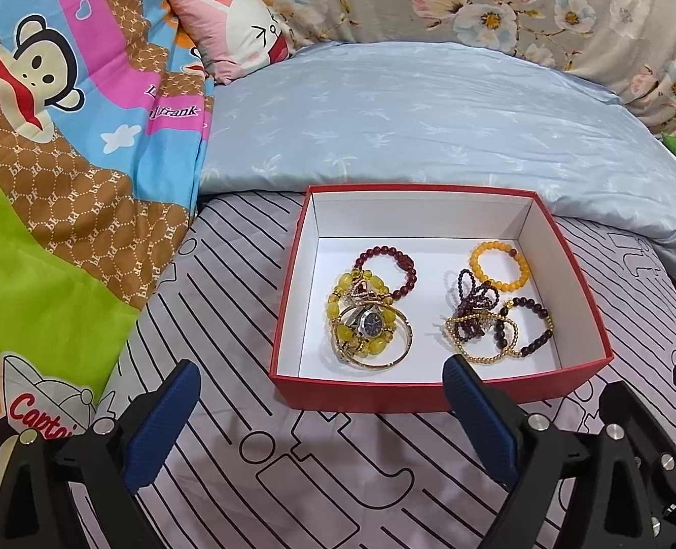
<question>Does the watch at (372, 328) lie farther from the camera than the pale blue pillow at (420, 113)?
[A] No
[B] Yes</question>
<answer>[A] No</answer>
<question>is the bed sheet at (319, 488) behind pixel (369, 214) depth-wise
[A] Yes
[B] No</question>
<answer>[B] No</answer>
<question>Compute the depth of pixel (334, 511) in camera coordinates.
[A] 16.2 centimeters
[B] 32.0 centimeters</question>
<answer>[A] 16.2 centimeters</answer>
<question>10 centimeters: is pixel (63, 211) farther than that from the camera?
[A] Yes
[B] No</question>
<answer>[A] Yes</answer>
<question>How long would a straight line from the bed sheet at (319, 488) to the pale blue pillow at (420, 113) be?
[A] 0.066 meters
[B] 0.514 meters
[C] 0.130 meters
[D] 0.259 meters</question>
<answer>[B] 0.514 meters</answer>
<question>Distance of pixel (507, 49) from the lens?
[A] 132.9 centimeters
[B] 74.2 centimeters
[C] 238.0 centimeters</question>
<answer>[B] 74.2 centimeters</answer>
